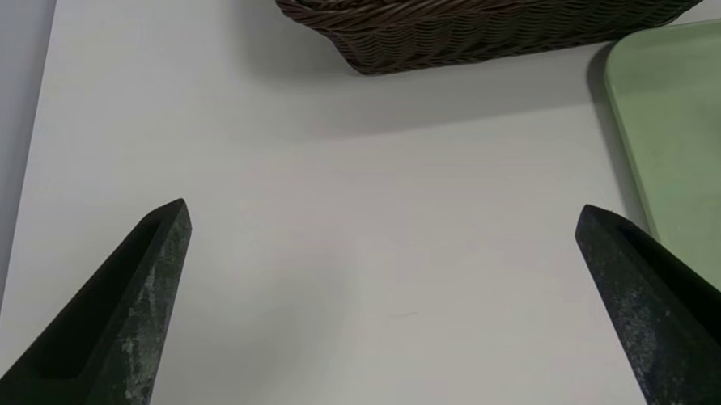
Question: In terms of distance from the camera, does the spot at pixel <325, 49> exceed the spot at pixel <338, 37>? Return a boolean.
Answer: True

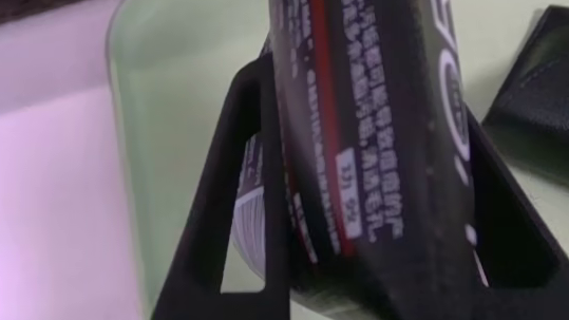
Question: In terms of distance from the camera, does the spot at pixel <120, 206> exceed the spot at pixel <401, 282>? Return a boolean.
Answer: True

